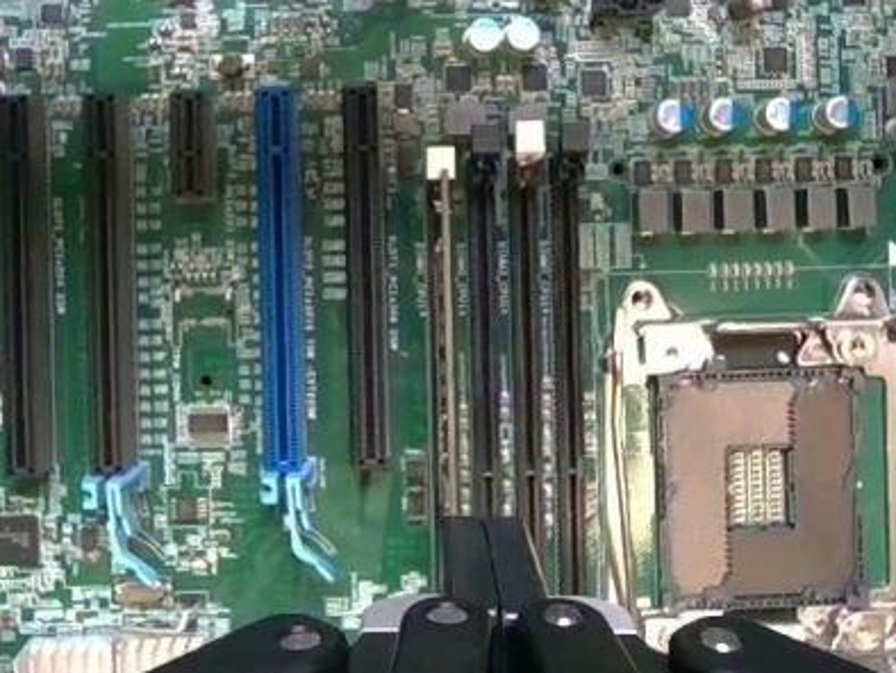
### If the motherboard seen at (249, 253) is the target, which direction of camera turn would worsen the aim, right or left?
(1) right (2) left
1

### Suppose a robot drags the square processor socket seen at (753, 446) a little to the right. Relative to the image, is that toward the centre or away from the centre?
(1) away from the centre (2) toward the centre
1

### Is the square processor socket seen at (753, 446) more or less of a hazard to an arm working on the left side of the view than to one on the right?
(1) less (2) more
1

